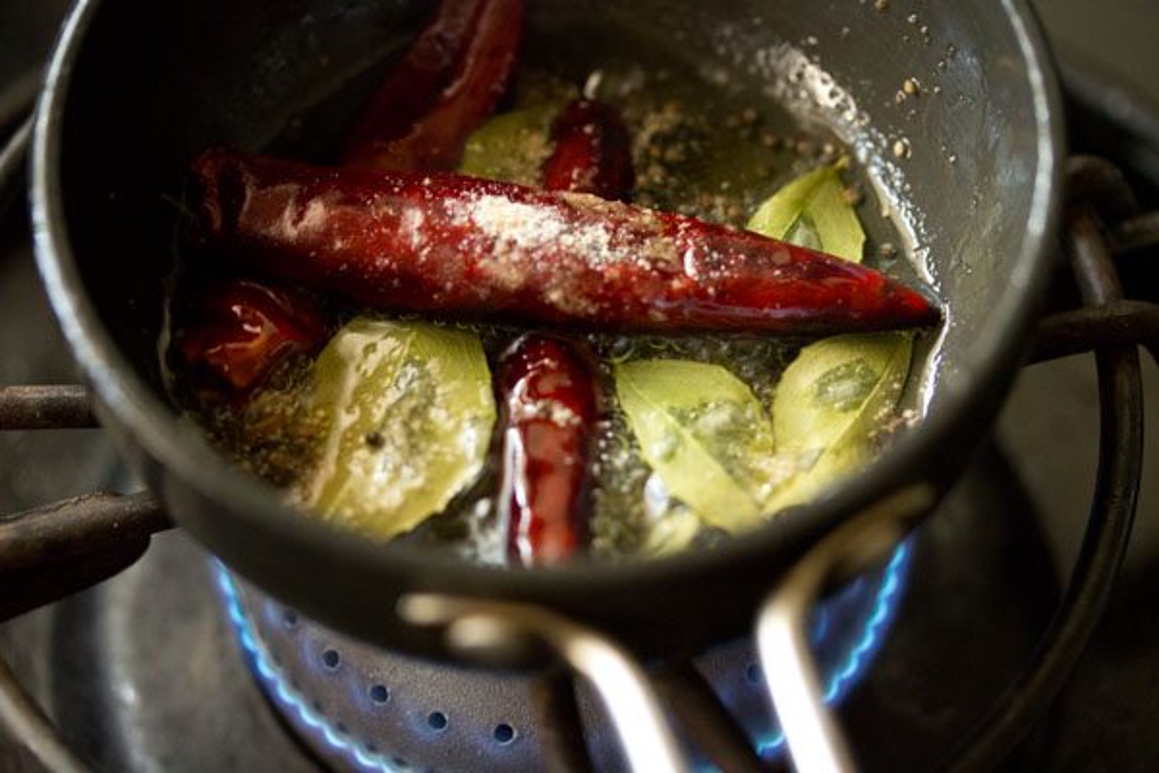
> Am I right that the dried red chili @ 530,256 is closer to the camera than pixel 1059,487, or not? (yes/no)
yes
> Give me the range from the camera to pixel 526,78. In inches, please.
approximately 9.1 inches
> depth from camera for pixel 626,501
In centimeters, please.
approximately 19.5 centimeters
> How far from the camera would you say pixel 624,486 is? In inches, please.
approximately 7.7 inches
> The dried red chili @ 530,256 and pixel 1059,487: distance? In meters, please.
approximately 0.076 meters
